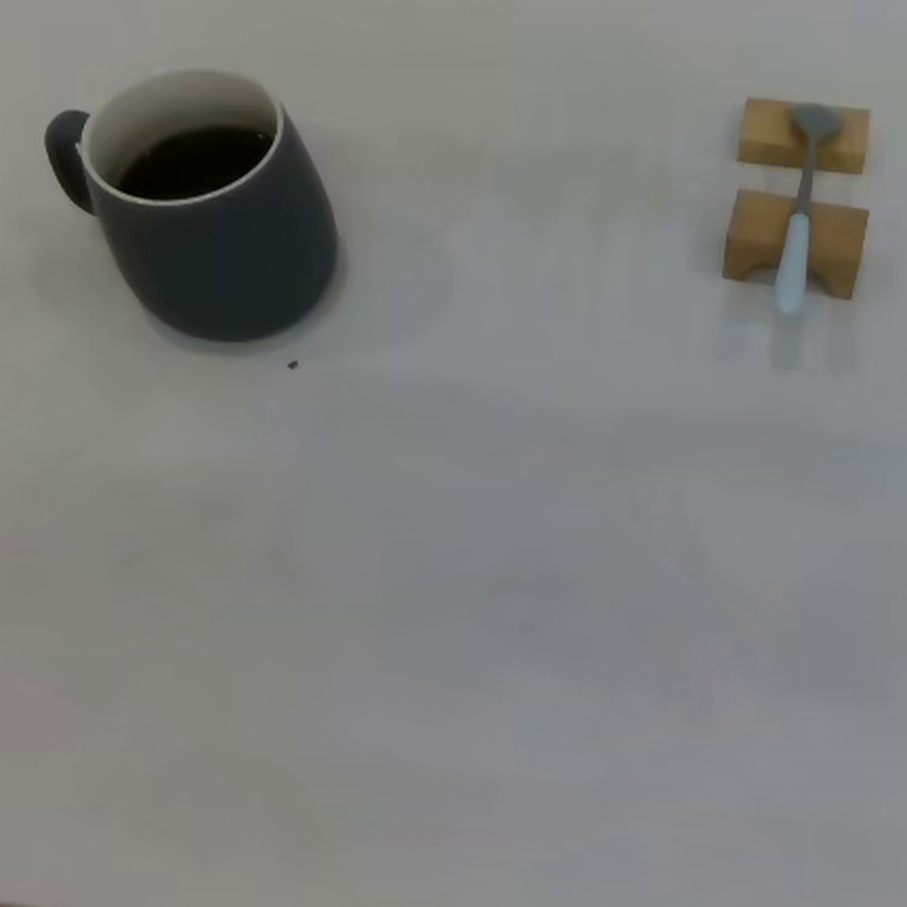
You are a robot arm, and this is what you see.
Let's figure out how wide the grey cup at <231, 263> is. I need it in cm. Reply in plain English.
Approximately 9.1 centimetres.
How far is the block at <771, 141> from where the picture was taken? I need it in cm. Reply in plain English.
Close to 62.6 centimetres.
I'd like the distance from the camera to the grey cup at <231, 263>. I need it in cm. Reply in plain English.
The grey cup at <231, 263> sits about 53.2 centimetres away.
